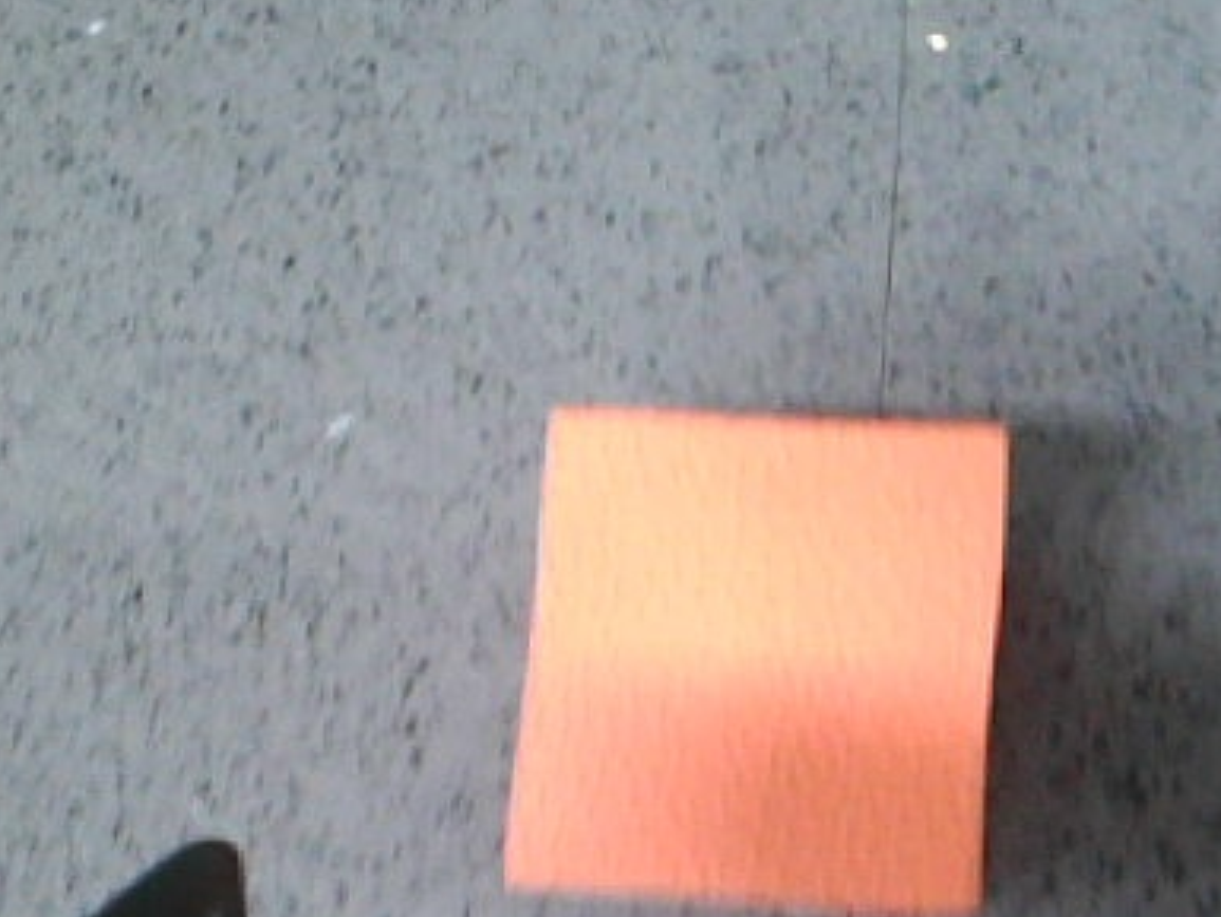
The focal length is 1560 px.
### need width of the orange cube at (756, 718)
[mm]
Just about 58 mm.

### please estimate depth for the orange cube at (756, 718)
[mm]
It's about 195 mm away.

